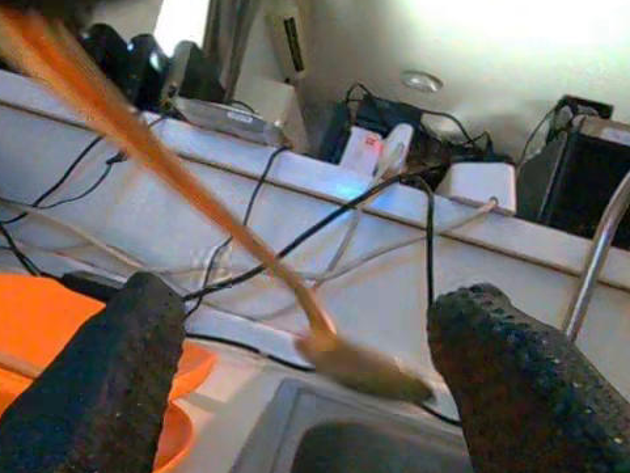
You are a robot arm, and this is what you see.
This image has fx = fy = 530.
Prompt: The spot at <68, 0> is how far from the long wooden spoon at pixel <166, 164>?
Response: About 0.038 meters.

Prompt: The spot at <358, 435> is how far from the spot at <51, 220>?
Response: About 0.436 meters.

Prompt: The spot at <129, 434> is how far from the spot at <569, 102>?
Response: About 0.883 meters.

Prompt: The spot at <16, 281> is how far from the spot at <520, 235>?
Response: About 0.481 meters.

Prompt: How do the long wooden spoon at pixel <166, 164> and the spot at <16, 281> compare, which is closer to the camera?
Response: The long wooden spoon at pixel <166, 164>.

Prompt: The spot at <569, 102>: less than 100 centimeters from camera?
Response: Yes.

